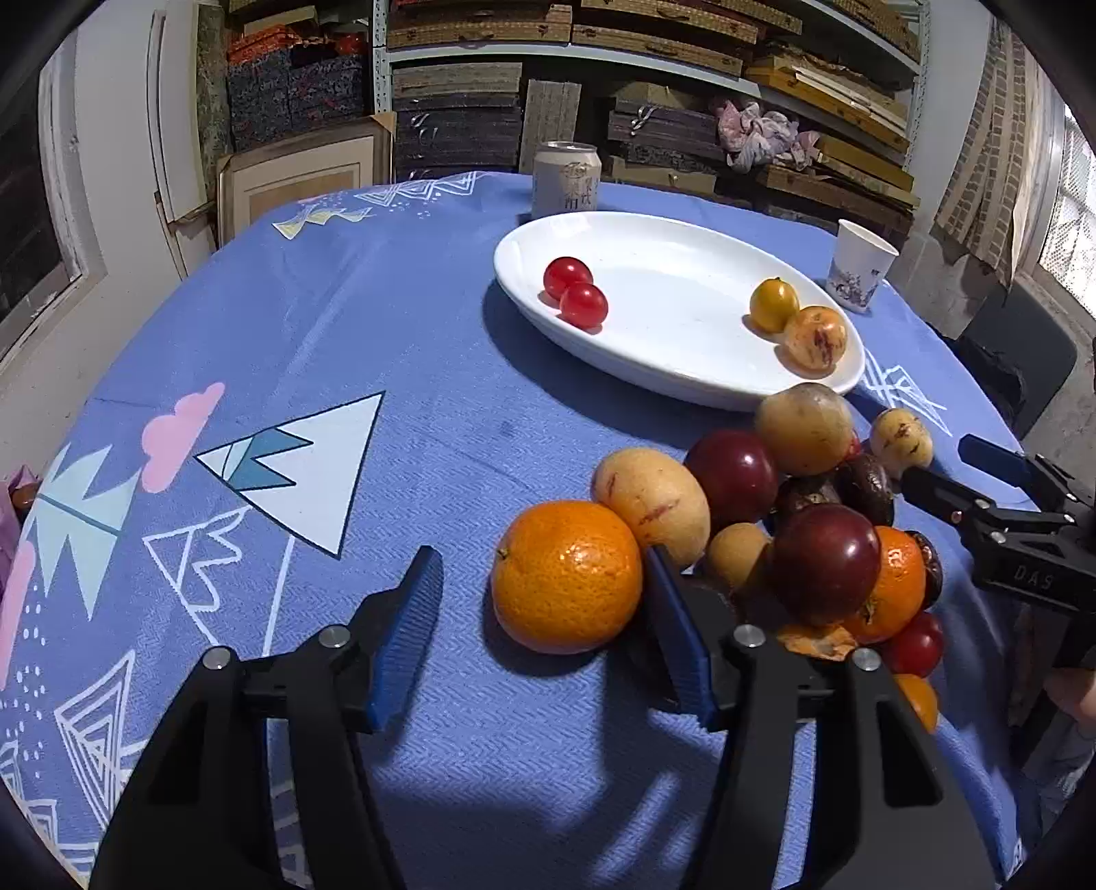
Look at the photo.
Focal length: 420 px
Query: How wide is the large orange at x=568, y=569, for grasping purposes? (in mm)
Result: 42 mm
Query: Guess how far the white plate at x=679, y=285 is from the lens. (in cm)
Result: 29.4 cm
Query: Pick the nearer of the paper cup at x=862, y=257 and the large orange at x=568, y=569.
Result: The large orange
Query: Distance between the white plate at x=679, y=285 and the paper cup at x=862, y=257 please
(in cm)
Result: 22.1 cm
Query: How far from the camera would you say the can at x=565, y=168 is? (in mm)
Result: 316 mm
